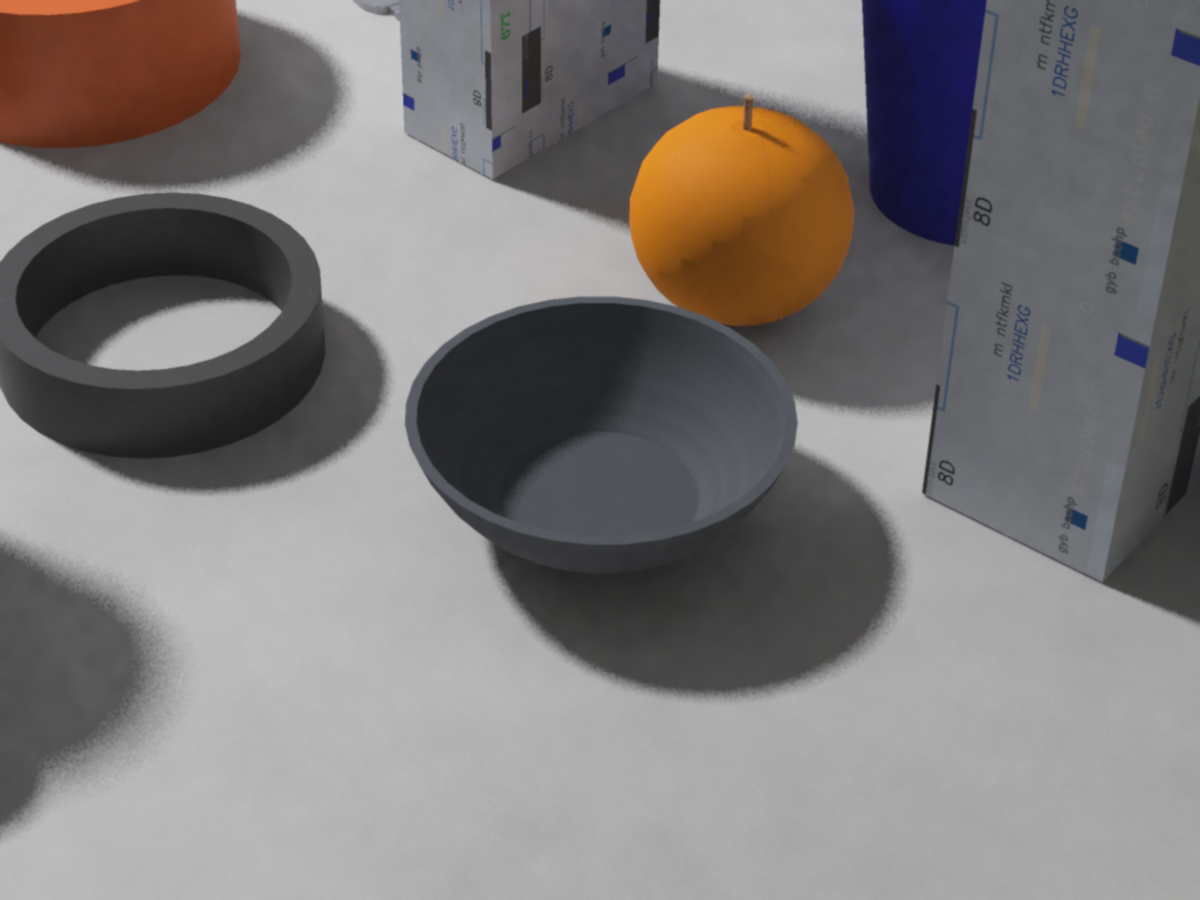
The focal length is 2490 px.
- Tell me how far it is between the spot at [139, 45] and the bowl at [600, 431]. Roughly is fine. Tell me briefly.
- 21 centimetres or so.
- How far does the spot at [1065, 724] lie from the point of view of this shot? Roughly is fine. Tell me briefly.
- Around 60 centimetres.
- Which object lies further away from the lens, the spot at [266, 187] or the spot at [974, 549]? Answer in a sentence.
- The spot at [266, 187] is more distant.
